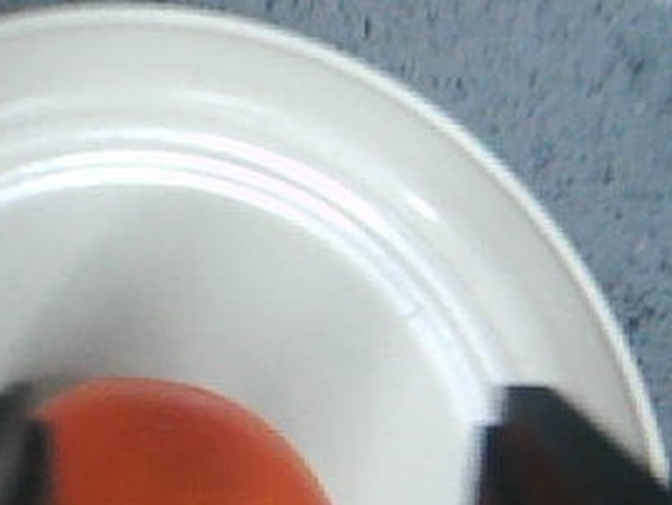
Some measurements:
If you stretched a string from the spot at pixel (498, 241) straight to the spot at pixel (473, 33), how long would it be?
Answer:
approx. 59 mm
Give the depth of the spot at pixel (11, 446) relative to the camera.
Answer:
approx. 106 mm
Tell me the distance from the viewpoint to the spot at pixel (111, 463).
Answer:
approx. 183 mm
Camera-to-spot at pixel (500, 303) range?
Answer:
approx. 260 mm
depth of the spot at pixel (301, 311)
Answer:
approx. 257 mm
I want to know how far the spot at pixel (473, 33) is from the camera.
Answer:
approx. 288 mm
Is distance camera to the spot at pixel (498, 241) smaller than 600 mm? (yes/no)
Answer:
yes
